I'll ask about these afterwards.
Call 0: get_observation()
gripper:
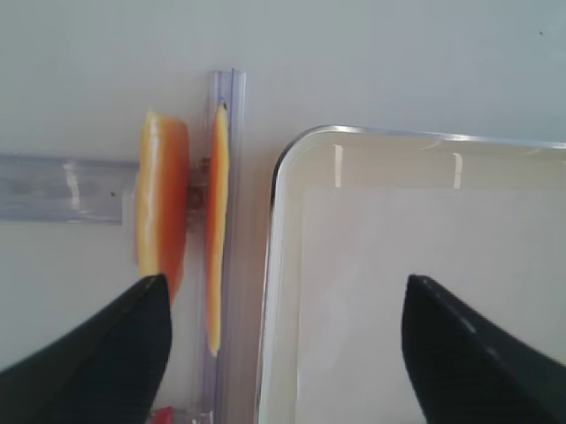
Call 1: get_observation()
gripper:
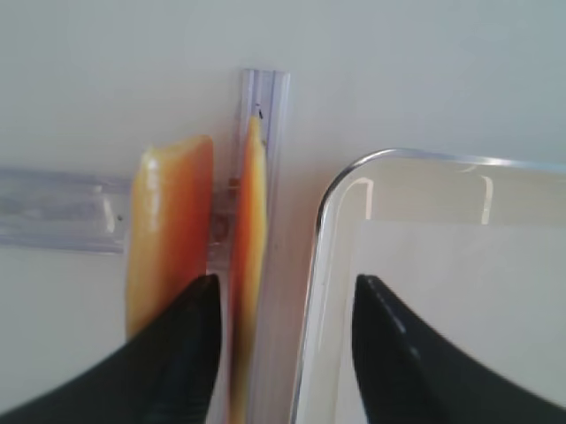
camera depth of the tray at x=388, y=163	188 mm.
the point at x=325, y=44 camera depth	175 mm.
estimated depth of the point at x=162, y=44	173 mm.
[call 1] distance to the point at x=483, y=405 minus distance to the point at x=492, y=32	-114 mm.
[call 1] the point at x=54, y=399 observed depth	63 mm.
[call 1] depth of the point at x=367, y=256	198 mm.
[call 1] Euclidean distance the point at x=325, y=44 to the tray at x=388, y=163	57 mm.
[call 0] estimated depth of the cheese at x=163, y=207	148 mm.
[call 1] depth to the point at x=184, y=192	114 mm.
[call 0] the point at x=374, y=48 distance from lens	233 mm.
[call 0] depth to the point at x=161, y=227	148 mm.
